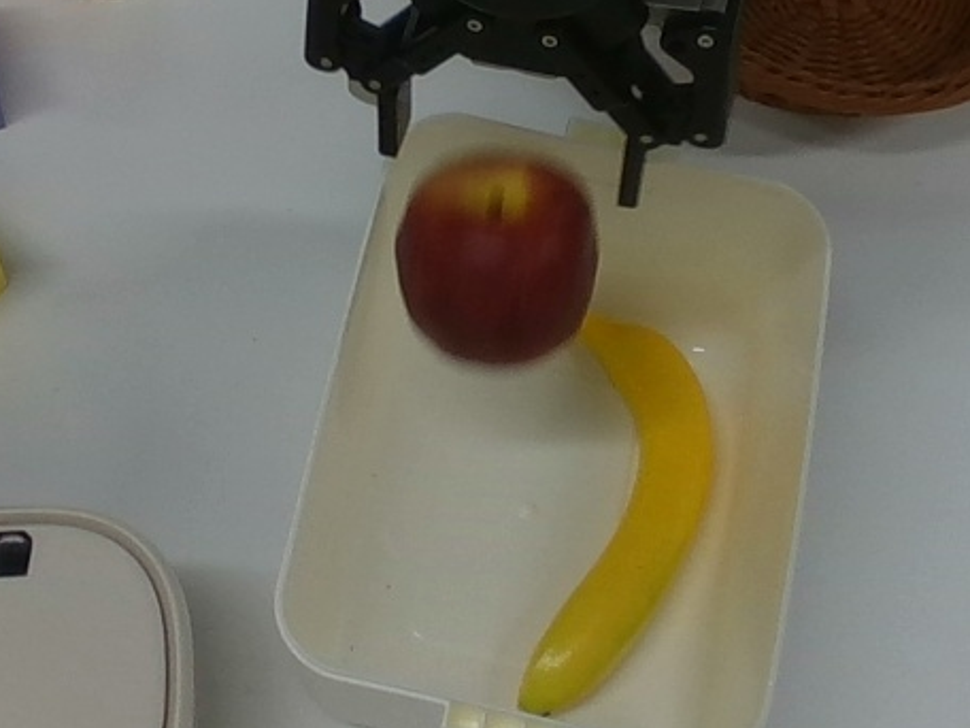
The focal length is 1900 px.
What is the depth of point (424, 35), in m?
0.637
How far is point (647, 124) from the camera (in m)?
0.646
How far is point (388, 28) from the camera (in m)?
0.675
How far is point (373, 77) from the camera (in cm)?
66.7
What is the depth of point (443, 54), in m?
0.639
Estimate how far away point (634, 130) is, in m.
0.650
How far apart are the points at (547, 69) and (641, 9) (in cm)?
4.3
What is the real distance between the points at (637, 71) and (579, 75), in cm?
2.8
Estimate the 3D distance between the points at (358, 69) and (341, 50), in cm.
1.6
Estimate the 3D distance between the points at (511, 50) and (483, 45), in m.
0.010
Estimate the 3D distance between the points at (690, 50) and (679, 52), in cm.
0.5
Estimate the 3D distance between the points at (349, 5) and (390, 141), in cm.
6.7
